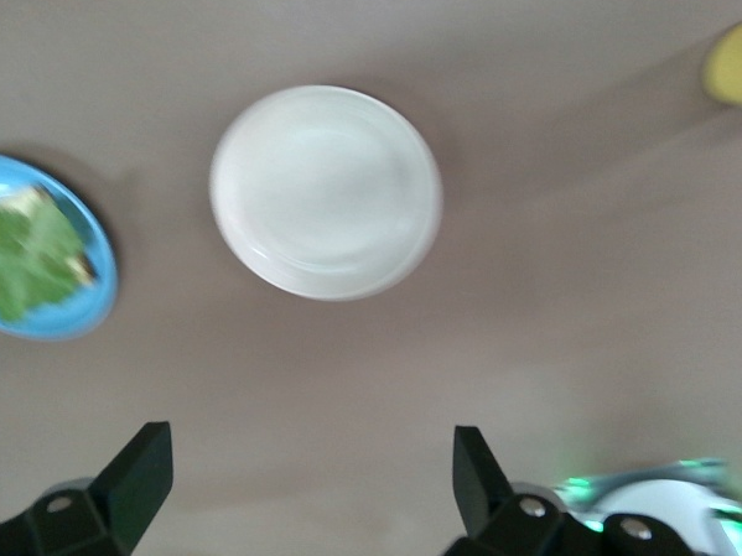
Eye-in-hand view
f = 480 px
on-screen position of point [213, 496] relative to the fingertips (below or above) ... Below.
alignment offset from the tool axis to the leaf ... Left: 12.4 in / up: 1.2 in.
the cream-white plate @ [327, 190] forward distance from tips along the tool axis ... 11.4 in.
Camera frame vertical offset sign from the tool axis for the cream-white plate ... Up.
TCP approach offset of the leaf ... 12.3 in.
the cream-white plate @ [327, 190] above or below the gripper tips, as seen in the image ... Above.
